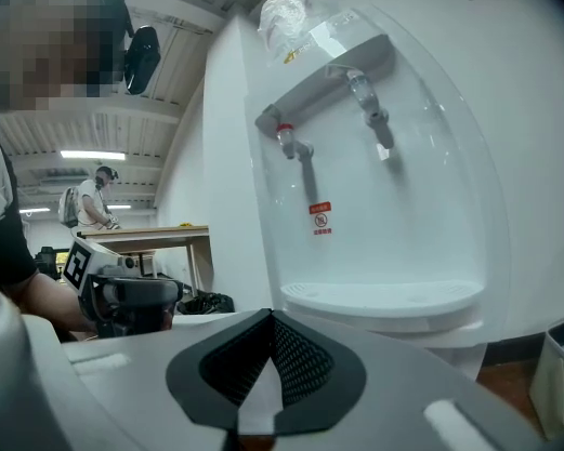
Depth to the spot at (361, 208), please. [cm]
19.8
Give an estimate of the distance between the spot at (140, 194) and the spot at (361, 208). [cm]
569.1
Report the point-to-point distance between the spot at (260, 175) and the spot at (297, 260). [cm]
15.9
